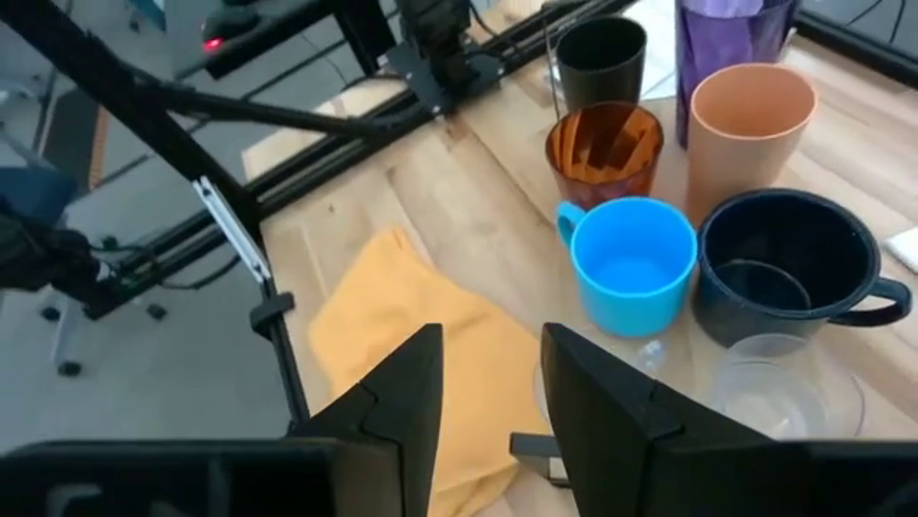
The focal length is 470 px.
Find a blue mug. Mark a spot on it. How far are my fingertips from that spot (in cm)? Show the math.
Where the fingertips would meet: pixel (498, 341), depth ≈ 10.9 cm
Blue mug: pixel (631, 266), depth ≈ 40.7 cm
Ahead = object depth − fingertip depth = 40.7 − 10.9 = 29.8 cm
Right of the fingertips ≈ 14.6 cm
Down from the fingertips ≈ -1.5 cm
Total distance = √(ahead² + right² + down²) = √(29.8² + 14.6² + (-1.5)²) = 33.2 cm
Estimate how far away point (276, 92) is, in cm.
230.4
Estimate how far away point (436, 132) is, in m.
0.68
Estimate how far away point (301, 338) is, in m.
0.56
